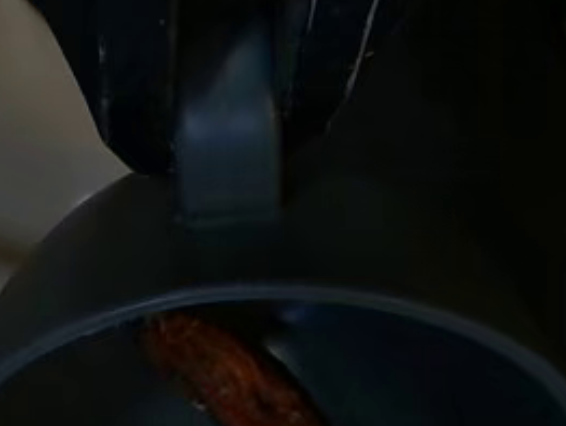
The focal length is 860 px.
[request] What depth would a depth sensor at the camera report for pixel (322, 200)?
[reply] about 91 mm
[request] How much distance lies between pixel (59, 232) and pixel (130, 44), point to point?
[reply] about 37 mm
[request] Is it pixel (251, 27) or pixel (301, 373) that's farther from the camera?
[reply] pixel (301, 373)
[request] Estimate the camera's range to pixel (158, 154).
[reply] about 88 mm
